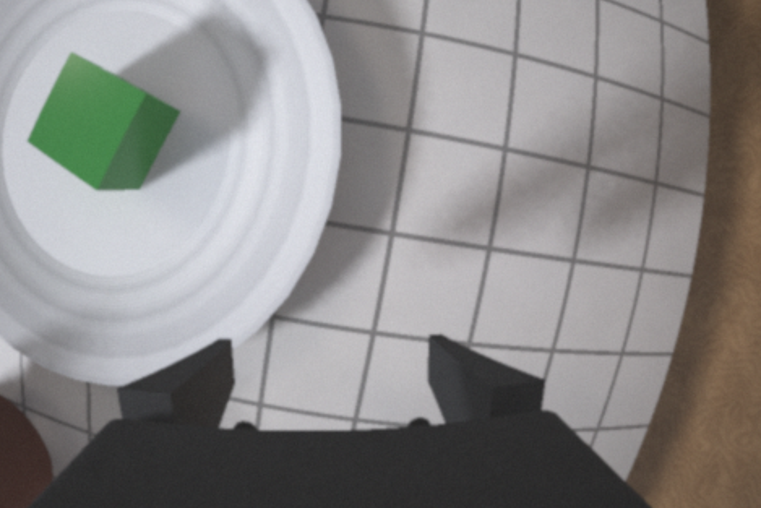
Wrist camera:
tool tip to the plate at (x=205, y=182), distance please About 10 cm
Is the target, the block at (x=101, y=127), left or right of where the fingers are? Left
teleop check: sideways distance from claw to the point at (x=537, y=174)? 10 cm right
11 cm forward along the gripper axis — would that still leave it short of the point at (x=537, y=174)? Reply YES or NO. NO
